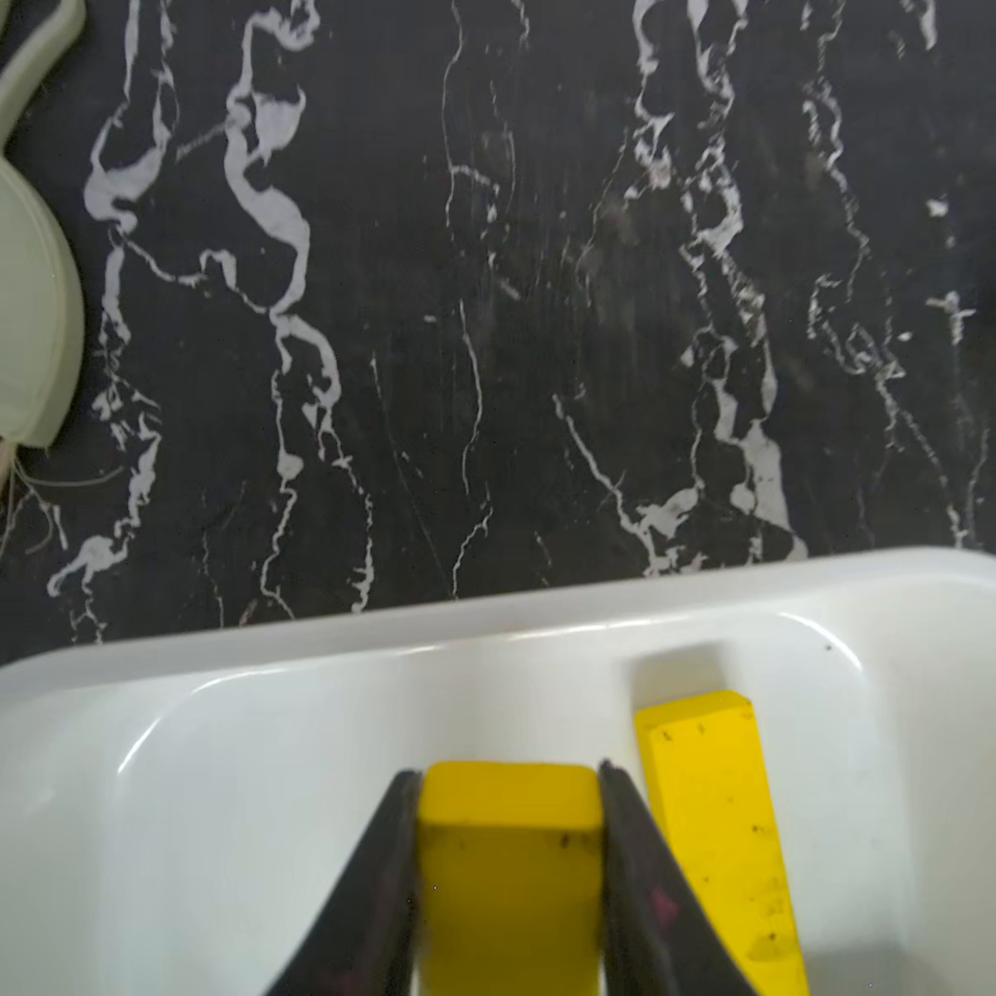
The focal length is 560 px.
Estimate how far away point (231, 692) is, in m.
0.148
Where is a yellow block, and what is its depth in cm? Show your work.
Pixel: (510, 821)
Edge pixels: (422, 878), (602, 878)
Size in the image = 602 - 422 = 180 px
Physical size ≈ 2.5 cm
Distance = focal length * physical size / size in the image = 560 * 2.5 / 180 = 7.8 cm
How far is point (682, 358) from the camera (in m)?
0.169
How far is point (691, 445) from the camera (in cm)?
16.8
